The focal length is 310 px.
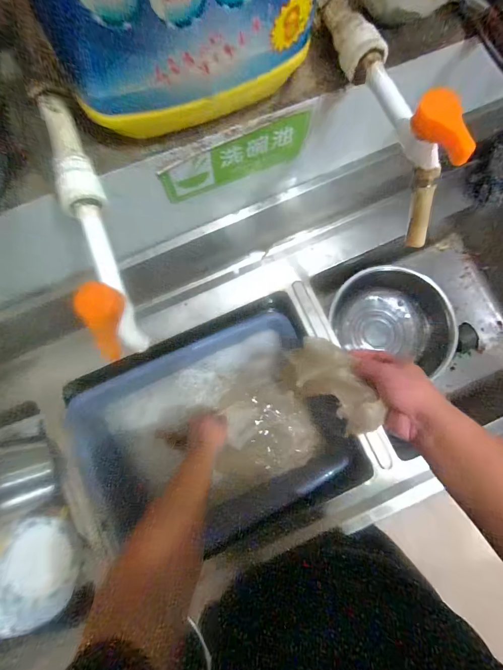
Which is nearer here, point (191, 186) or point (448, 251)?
point (191, 186)

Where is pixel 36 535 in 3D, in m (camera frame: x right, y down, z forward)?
(-0.402, 0.374, 0.575)

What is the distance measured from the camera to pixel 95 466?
60.1 cm

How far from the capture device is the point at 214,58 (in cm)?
25.9

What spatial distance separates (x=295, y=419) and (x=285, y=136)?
0.57 m

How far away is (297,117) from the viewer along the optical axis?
1.224 ft

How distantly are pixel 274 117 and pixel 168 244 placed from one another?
0.813 ft

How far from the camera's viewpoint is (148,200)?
1.433 feet

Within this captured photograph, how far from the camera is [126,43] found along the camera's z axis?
229mm

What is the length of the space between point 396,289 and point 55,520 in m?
0.92

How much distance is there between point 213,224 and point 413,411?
1.321 ft

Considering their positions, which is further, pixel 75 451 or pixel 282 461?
pixel 282 461

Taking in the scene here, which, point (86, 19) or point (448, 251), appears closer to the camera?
point (86, 19)

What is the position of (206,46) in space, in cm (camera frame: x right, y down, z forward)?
(-3.6, -23.1, 24.6)

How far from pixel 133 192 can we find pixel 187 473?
562mm

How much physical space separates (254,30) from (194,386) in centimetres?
62.7

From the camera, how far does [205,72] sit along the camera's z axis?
26.7cm

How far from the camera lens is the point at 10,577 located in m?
0.56

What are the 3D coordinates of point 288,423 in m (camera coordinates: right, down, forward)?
(0.087, 0.209, 0.725)

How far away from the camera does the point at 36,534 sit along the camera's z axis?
22.63 inches

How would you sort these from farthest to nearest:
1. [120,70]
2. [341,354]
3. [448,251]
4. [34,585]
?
[448,251]
[34,585]
[341,354]
[120,70]

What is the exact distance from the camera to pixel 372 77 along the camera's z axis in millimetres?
310

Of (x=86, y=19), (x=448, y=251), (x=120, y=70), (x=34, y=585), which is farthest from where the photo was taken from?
(x=448, y=251)
